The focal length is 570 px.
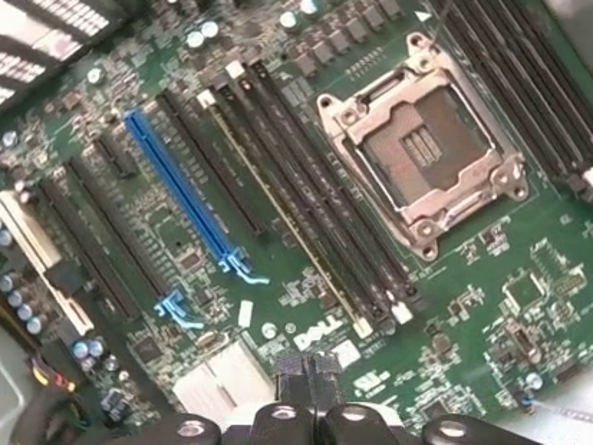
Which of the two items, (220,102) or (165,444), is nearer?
(165,444)

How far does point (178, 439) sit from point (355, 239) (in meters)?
0.204

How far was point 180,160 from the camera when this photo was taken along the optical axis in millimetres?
297

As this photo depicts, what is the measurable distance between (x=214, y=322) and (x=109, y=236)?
0.073 meters

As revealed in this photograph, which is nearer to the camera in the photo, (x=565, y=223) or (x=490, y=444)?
(x=490, y=444)

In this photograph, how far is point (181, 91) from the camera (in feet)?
0.962

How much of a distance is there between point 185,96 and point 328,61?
77 mm

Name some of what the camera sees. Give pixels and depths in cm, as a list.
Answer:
- board (507,272): 29.8 cm

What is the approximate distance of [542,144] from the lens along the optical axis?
28.8 centimetres

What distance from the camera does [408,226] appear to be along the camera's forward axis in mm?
293

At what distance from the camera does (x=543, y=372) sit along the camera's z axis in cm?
30.2

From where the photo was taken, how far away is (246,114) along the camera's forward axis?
0.291 m

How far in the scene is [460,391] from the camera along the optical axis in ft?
0.997

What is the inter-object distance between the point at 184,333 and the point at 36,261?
0.086 m

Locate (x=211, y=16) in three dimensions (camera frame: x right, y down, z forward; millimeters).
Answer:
(-44, -108, 289)

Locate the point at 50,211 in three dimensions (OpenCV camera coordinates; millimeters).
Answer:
(-129, -6, 292)

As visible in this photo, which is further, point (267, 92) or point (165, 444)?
point (267, 92)

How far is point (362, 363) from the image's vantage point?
0.997 feet
